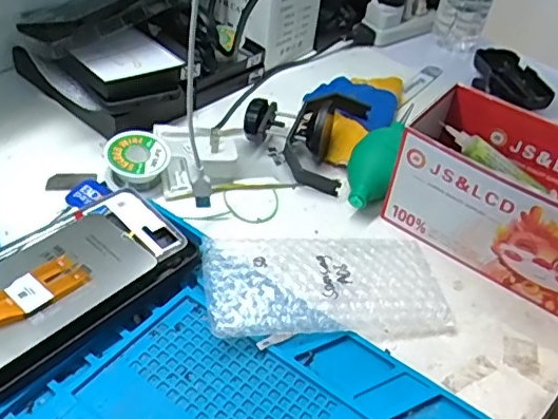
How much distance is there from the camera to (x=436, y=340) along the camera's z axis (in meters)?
0.427

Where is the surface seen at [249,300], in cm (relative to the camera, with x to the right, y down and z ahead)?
(-2.0, 6.2, 41.2)

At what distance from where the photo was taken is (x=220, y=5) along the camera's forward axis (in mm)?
691

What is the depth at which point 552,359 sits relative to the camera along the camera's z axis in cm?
41.9

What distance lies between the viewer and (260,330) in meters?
0.399

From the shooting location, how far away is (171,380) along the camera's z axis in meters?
0.383

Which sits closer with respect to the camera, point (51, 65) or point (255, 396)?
point (255, 396)

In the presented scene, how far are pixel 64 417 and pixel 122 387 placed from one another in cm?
3.9

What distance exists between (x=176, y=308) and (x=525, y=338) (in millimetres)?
253

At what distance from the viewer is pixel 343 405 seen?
37.7 cm

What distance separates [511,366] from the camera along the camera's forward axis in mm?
415

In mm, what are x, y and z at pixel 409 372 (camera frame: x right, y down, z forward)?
(87, 108, 396)

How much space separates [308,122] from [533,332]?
0.858 ft

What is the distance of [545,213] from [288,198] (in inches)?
8.35

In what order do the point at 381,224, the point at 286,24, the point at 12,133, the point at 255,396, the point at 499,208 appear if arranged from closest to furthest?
the point at 255,396
the point at 499,208
the point at 381,224
the point at 12,133
the point at 286,24

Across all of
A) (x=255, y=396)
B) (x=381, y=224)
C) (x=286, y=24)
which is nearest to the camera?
(x=255, y=396)

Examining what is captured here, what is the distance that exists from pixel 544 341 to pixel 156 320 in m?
0.279

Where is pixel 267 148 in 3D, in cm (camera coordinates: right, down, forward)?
(-1.1, -6.0, 58.6)

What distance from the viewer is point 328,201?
533 mm

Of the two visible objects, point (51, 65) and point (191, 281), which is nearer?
point (191, 281)

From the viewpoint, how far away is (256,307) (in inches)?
16.10

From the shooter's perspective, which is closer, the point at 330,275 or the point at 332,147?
the point at 330,275

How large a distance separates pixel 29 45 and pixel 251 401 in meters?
0.397
